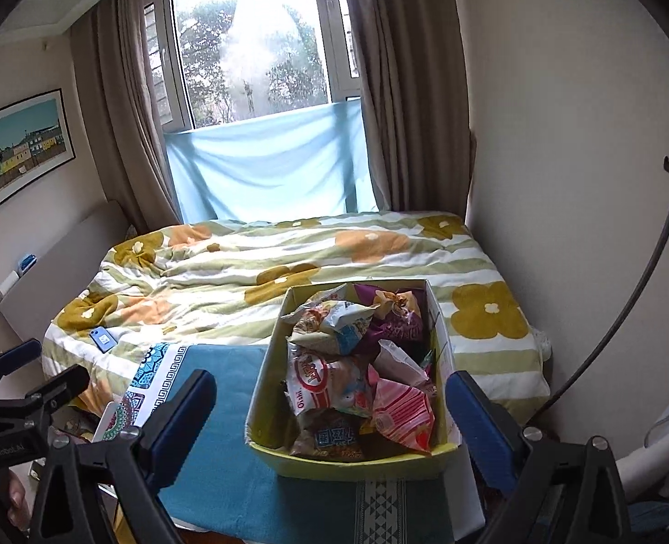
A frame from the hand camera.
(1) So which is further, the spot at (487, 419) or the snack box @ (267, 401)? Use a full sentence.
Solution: In this photo, of the spot at (487, 419) and the snack box @ (267, 401), the more distant one is the snack box @ (267, 401).
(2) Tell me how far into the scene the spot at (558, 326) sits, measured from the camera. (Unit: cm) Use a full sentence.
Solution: The photo places the spot at (558, 326) at a depth of 66.6 centimetres.
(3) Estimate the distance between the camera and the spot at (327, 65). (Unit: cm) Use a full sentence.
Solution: The estimated depth of the spot at (327, 65) from the camera is 123.0 centimetres.
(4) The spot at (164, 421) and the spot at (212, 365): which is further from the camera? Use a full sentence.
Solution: Measured from the camera, the farther of the spot at (164, 421) and the spot at (212, 365) is the spot at (212, 365).
